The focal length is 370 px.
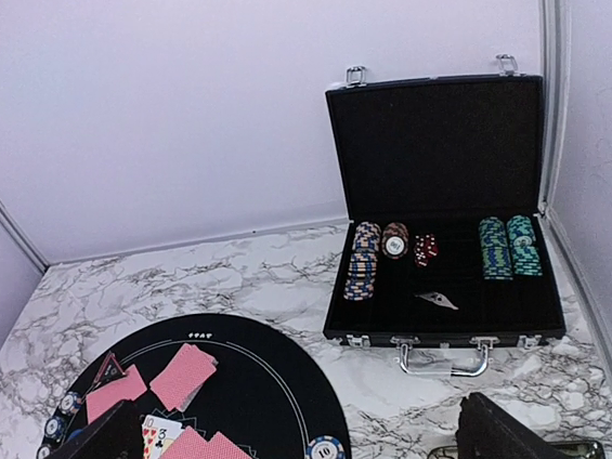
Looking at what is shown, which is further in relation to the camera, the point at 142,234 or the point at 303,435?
the point at 142,234

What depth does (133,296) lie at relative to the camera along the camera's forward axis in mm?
647

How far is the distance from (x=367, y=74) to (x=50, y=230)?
2.627 ft

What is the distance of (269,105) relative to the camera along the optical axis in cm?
53.5

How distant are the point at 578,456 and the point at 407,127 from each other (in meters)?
0.448

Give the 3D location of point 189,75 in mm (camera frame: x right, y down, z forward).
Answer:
(-175, -233, 511)

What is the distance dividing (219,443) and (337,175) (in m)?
0.435

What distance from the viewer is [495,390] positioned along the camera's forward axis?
35.6cm

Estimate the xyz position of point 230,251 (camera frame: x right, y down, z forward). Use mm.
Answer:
(-137, 40, 668)

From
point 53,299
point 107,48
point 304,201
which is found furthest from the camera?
point 53,299

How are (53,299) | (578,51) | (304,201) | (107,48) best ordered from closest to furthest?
(578,51), (107,48), (304,201), (53,299)

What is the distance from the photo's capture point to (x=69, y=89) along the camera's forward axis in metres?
0.529

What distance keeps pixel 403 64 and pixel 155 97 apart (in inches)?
14.98

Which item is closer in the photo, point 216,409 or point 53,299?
point 216,409

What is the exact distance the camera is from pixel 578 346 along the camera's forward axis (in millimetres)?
354

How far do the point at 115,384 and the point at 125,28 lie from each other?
1.790 feet

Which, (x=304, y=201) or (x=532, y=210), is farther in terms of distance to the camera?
(x=304, y=201)

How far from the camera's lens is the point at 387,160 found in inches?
20.40

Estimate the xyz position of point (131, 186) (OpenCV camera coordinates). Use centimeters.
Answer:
(-33.5, -8.3, 66.2)

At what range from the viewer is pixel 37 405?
1.614ft

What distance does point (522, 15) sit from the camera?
385 millimetres

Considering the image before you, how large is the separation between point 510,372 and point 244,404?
0.324 metres

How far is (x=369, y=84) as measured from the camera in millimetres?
470
